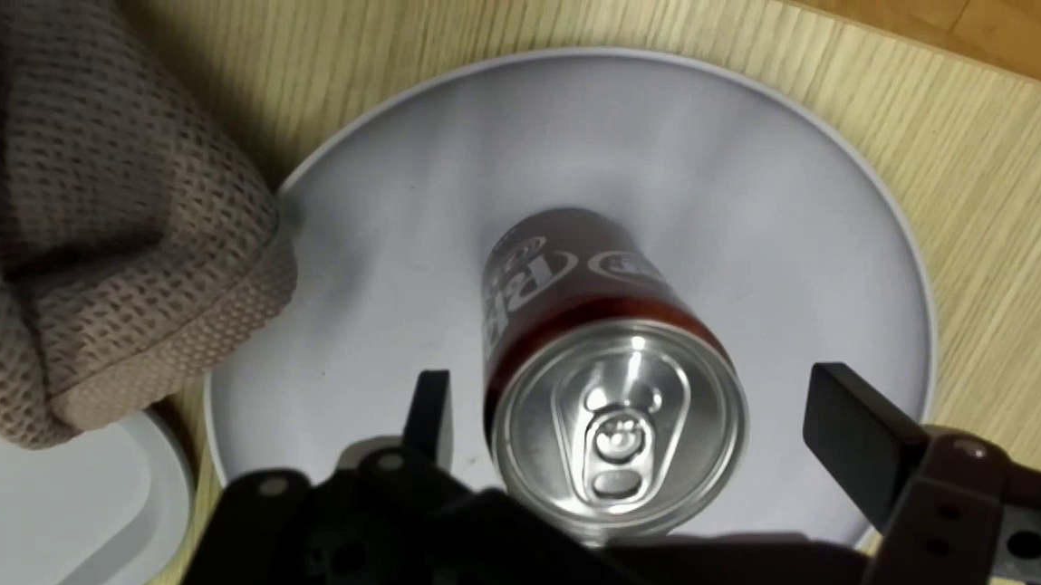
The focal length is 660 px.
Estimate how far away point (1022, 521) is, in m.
0.11
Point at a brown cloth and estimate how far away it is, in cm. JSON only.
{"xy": [106, 256], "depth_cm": 19.3}
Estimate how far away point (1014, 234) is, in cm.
23.5
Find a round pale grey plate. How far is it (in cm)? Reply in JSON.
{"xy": [641, 137], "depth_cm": 21.4}
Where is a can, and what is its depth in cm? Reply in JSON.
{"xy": [613, 401], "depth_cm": 13.6}
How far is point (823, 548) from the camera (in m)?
0.09
